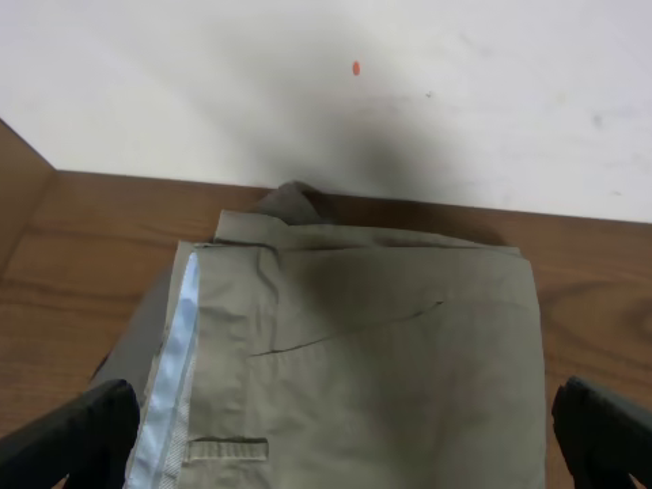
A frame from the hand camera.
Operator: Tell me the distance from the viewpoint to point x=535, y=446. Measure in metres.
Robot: ~0.273 m
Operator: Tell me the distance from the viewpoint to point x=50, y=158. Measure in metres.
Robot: ~0.497 m
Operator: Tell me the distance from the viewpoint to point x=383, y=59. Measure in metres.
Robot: ~0.302 m
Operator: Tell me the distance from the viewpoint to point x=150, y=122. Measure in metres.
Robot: ~0.410 m
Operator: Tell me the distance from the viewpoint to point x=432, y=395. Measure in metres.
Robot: ~0.290 m
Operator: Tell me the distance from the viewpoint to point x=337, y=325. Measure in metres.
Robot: ~0.319 m
